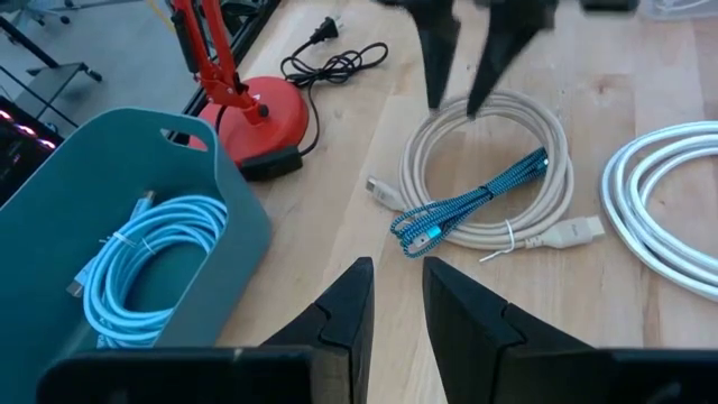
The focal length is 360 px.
Along the viewing direction, how far away is the teal basket at (118, 161)? A rough figure will do. Don't use digits.
three hundred sixty-seven millimetres
Need the left-right offset of the teal basket at (118, 161) wrt the fingertips. A rough figure will do. Don't use digits.
two hundred fifty-nine millimetres to the left
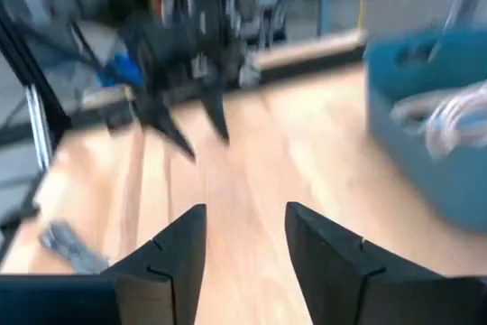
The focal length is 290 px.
Along the viewing direction, how far away is the teal bin at (459, 181)? A rough figure will do. Don't use digits.
two hundred seventy-one millimetres
Need the left-right offset of the teal bin at (459, 181) wrt the fingertips. A rough figure will do. Don't use digits.
two hundred seventeen millimetres to the right
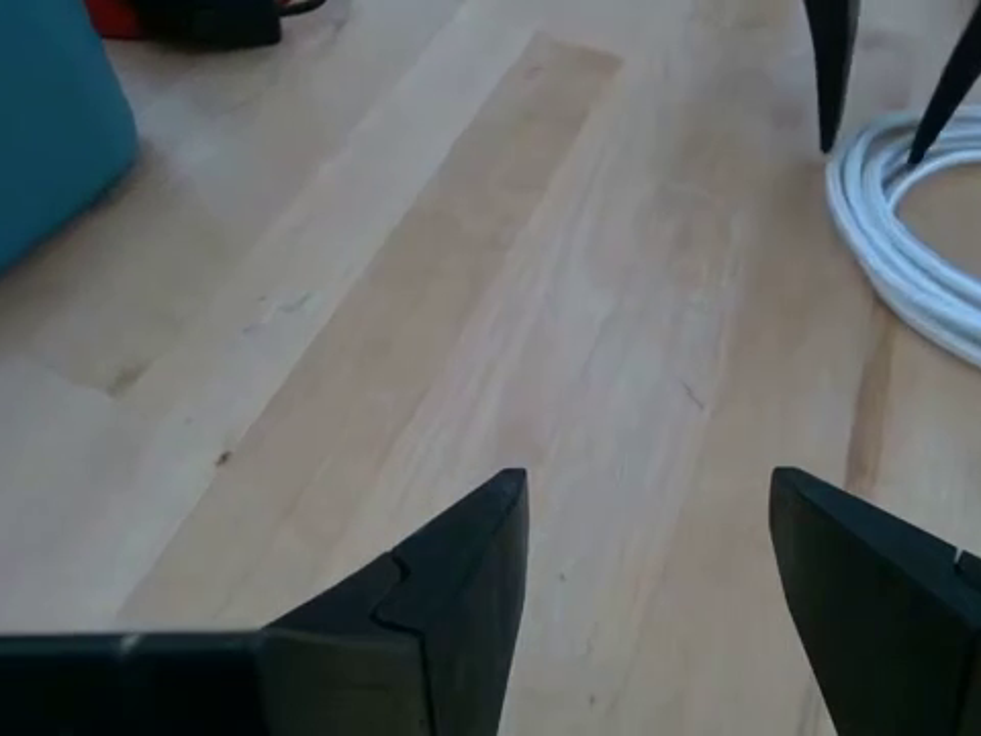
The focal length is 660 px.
Along the viewing direction, how far away is the teal bin at (33, 146)? A rough figure will do. Don't use digits.
two hundred twenty-nine millimetres
Need the left-right offset of the teal bin at (33, 146) wrt the fingertips. A rough figure will do. Don't use digits.
two hundred four millimetres to the left
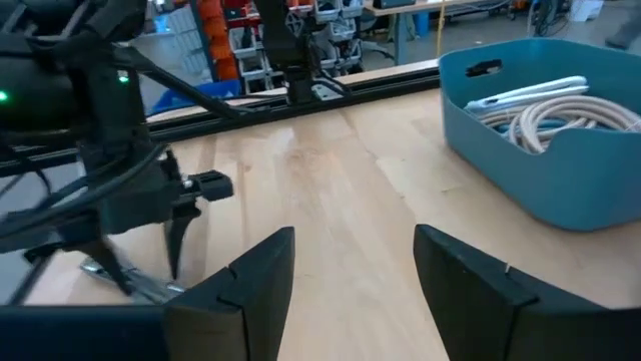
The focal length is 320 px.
Along the viewing direction, how far away is the teal bin at (575, 184)? A rough figure will do. Don't use digits.
two hundred eighty-one millimetres
Need the left-right offset of the teal bin at (575, 184) wrt the fingertips. A rough figure will do. Don't use digits.
two hundred twelve millimetres to the right
